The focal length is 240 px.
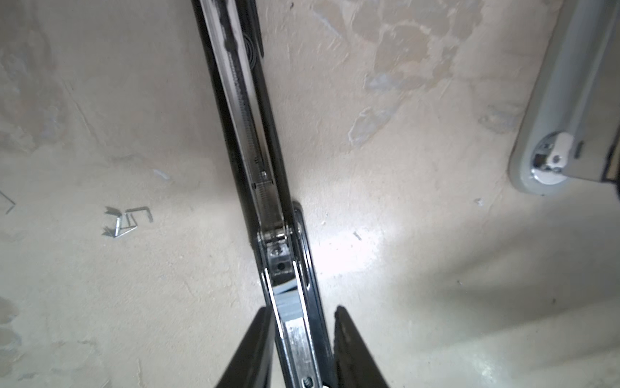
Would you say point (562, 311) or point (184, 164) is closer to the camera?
point (184, 164)

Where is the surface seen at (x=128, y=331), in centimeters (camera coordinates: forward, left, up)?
(15.5, 11.7, -8.2)

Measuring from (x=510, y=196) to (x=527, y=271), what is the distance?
0.182ft

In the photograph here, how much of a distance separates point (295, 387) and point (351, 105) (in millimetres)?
155

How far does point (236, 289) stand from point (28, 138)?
13.3 cm

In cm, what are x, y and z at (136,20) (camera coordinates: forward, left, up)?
(10.9, 8.3, 7.8)

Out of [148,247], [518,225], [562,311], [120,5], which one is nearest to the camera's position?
[120,5]

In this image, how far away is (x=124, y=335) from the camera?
0.156 metres

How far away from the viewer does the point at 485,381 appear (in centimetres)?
19.8

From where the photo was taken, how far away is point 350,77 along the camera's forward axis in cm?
12.7

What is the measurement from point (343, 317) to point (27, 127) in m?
0.175

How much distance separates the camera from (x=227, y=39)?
103 millimetres

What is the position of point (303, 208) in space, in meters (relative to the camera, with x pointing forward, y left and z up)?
(0.144, 0.004, -0.008)

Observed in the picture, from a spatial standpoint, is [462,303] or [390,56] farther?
[462,303]

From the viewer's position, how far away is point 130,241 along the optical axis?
139 millimetres

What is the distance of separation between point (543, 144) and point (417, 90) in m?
0.077

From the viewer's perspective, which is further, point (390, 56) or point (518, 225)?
point (518, 225)

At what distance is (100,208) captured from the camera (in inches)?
5.20

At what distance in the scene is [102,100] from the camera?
4.62 inches

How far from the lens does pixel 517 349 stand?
0.192 m

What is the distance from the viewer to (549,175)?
0.145 m

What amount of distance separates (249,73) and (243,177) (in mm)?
46

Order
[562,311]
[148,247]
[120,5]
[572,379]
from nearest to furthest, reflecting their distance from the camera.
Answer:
[120,5] < [148,247] < [562,311] < [572,379]
